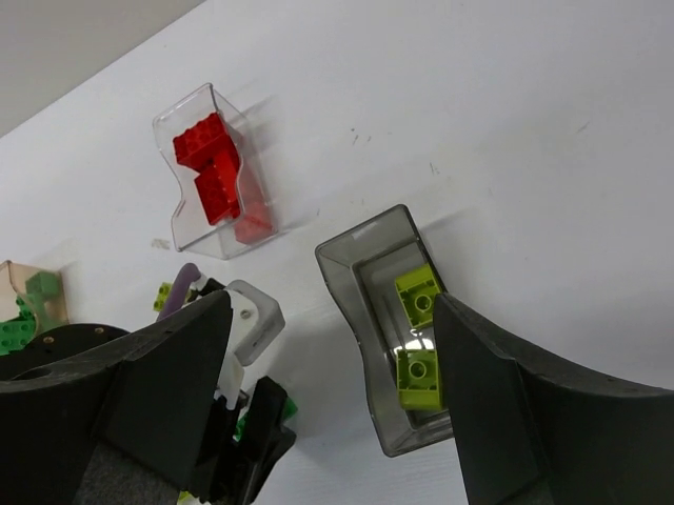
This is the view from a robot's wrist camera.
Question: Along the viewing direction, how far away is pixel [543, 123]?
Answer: 34.0 cm

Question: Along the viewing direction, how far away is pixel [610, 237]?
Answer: 30.4 cm

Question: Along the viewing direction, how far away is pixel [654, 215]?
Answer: 29.6 cm

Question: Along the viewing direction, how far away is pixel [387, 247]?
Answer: 36.3 cm

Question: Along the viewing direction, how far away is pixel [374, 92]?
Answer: 41.2 cm

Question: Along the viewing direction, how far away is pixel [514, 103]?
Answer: 35.4 cm

